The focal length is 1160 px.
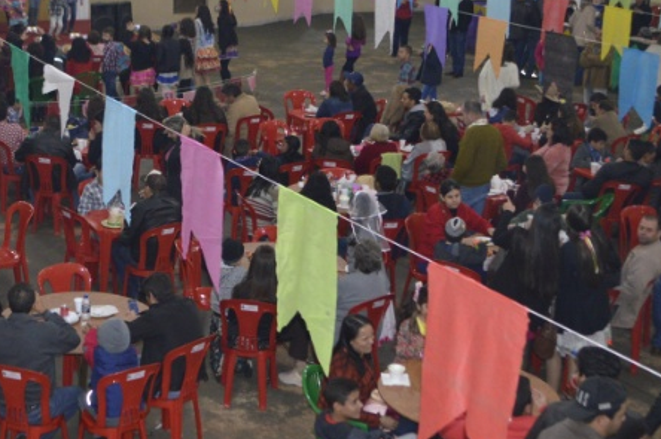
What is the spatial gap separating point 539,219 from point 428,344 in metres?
3.25

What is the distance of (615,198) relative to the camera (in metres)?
10.7

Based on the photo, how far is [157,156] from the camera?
40.2 ft

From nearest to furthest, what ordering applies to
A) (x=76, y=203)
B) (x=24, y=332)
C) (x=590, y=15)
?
(x=24, y=332) < (x=76, y=203) < (x=590, y=15)

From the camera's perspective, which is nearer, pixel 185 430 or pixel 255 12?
pixel 185 430

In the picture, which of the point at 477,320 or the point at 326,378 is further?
the point at 326,378

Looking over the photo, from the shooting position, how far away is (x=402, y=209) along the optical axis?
9.72 m

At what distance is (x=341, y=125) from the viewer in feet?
40.7

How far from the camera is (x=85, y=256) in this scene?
9288mm

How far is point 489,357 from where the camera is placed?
4.35 meters

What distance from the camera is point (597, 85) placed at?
18.0 m

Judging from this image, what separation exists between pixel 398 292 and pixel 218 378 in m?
2.50

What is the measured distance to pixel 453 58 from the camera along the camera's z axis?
1993cm

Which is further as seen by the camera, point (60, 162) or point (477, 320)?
point (60, 162)

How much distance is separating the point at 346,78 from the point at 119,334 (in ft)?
25.7

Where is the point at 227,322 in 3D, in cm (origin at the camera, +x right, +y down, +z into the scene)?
(-70, 69, 780)

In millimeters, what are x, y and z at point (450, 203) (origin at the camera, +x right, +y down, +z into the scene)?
(886, -121, 8915)

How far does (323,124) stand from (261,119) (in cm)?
222

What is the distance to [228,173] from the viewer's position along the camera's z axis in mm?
11079

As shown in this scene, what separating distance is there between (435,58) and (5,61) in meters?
5.65

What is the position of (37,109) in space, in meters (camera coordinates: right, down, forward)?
(-3.69, -1.40, 14.42)

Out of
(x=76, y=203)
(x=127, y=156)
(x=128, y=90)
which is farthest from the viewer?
(x=128, y=90)

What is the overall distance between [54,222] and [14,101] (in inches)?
166
